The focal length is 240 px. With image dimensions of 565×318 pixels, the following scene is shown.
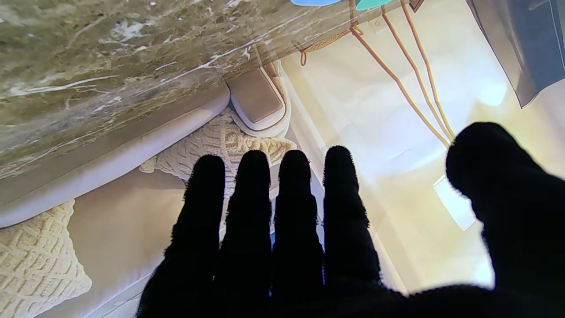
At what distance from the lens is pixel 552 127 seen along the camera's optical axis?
71.6 cm

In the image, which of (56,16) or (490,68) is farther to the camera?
(490,68)

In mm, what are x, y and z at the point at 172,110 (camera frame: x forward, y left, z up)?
(477, 221, 91)

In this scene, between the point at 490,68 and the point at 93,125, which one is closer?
the point at 93,125

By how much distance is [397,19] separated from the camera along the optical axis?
620mm

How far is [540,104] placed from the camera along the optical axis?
71.5 centimetres

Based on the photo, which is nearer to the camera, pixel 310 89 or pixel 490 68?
pixel 310 89

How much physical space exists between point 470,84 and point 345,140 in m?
0.41

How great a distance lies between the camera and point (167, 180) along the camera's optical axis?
0.50m

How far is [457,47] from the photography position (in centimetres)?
65.6

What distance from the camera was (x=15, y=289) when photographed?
38.5 centimetres

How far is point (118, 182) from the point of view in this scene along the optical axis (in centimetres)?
48.9

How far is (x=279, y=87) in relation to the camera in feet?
1.74

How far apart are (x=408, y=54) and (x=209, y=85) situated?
497 mm

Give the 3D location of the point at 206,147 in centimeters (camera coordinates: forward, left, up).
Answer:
(50.3, 16.1, 1.9)

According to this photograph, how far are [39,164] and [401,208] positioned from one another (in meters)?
0.73

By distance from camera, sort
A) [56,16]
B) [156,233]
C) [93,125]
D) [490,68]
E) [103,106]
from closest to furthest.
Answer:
[56,16], [103,106], [93,125], [156,233], [490,68]

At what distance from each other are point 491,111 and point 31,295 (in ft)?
3.59

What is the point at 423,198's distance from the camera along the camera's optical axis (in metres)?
0.57

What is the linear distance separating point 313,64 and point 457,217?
0.51 m

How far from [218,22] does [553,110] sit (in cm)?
101.5

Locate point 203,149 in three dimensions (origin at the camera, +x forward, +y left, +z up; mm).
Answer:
(502, 166, 13)

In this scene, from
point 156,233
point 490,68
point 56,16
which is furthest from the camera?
point 490,68
